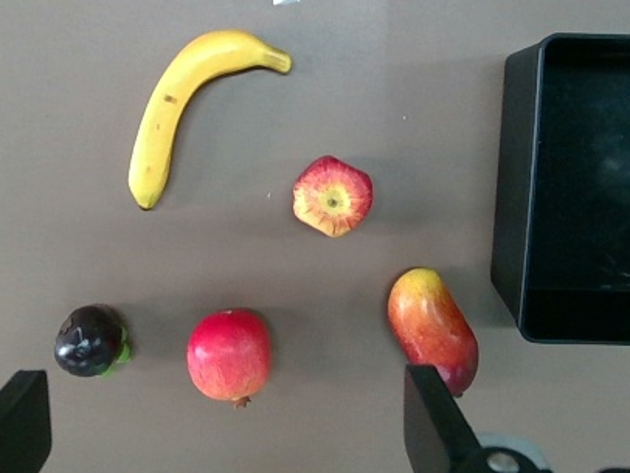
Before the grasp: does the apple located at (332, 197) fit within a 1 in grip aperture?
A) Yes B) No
B

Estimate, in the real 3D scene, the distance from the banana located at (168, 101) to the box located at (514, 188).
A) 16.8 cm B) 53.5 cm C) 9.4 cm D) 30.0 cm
D

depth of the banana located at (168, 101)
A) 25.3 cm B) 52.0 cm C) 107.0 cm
B

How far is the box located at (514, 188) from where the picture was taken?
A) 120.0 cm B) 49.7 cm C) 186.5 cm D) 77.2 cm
B

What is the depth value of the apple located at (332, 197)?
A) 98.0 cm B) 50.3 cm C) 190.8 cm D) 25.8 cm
B

